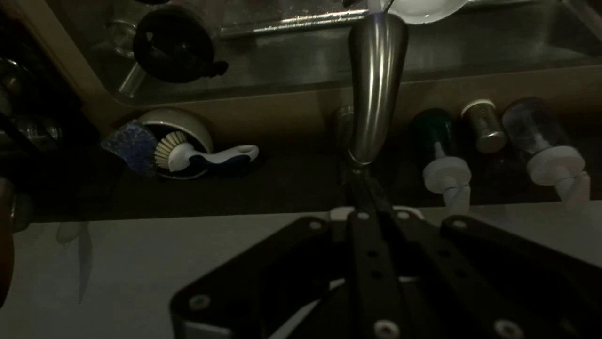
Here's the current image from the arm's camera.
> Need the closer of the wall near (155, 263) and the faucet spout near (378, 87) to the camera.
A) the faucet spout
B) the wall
A
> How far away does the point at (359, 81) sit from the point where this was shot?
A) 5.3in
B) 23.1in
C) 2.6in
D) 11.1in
D
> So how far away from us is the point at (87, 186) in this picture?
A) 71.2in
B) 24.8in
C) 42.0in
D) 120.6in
B
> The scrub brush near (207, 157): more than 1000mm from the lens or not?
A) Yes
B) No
B
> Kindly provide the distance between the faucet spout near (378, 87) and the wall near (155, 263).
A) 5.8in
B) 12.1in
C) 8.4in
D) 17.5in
D
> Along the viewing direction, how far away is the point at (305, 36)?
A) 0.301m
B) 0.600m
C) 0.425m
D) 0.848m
B
